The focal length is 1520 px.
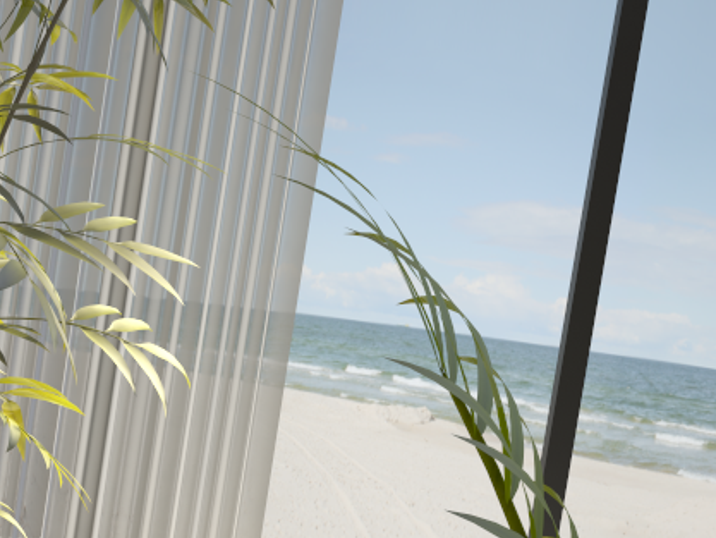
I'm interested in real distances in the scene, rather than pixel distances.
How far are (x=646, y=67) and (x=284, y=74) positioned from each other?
11.0 meters

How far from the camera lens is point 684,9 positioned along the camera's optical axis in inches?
575

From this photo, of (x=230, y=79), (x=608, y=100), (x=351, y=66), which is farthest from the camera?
(x=351, y=66)

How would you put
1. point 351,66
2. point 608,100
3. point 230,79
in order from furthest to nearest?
point 351,66 → point 608,100 → point 230,79

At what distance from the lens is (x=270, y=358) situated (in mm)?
4213

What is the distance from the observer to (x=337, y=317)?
1471cm

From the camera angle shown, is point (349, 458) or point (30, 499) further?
point (349, 458)

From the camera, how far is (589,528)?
14.8 meters

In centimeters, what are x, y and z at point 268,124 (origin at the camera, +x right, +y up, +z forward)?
(-24, 39, 412)

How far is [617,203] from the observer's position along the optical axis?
1471cm

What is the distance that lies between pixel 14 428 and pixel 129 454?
2473mm

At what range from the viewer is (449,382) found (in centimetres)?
63

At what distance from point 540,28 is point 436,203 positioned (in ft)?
6.38

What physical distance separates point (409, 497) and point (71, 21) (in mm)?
11227

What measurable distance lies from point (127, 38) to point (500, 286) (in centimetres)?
1092

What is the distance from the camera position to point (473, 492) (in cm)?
1487

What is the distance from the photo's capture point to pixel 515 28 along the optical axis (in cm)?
1466

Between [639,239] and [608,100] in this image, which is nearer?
[608,100]

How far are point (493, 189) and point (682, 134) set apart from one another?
1886 mm

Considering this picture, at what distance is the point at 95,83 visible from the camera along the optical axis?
4083 mm

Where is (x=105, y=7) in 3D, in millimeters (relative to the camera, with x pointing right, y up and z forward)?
(-672, 694, 4075)

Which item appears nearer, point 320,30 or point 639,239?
point 320,30

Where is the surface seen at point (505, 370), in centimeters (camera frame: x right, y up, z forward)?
(144, -99, 1481)
